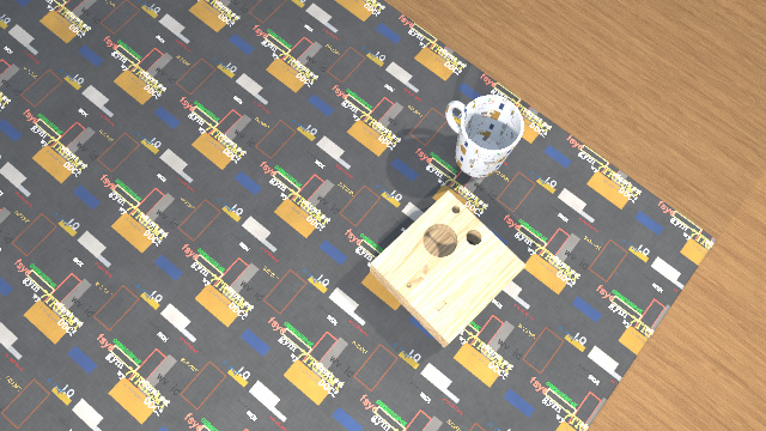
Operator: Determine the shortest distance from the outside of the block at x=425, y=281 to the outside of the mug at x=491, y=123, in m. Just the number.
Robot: 0.05
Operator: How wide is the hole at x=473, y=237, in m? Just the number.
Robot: 0.02
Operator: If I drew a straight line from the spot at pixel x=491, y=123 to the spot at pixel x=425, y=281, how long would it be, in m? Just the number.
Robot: 0.26
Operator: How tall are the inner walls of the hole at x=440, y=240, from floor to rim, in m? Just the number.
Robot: 0.03
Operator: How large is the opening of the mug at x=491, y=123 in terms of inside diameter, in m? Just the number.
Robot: 0.08
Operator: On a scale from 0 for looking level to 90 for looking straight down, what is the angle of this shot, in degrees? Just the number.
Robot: 73
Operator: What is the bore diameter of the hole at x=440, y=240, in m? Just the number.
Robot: 0.05
